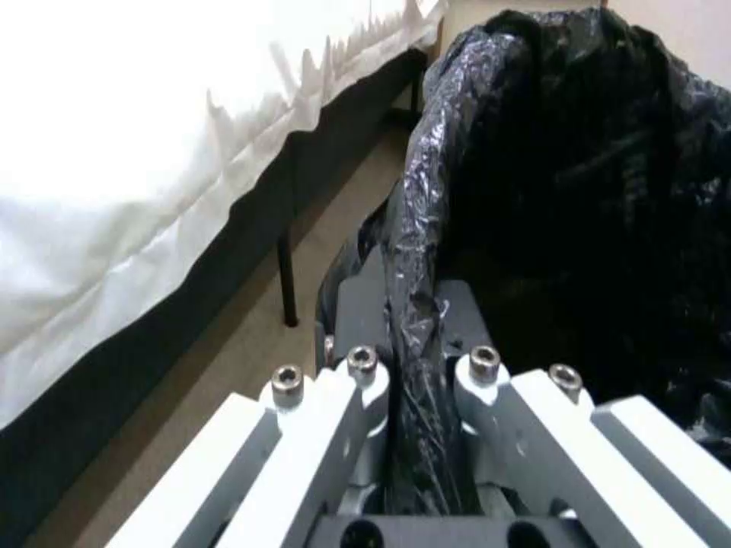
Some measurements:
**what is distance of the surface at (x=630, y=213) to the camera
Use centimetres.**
17.9 cm

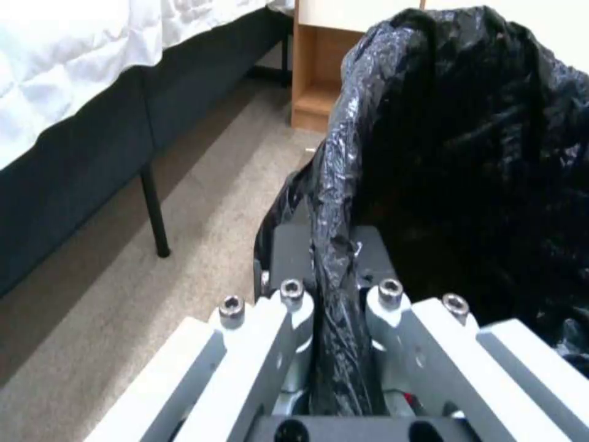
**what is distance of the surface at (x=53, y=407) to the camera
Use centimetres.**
45.3 cm

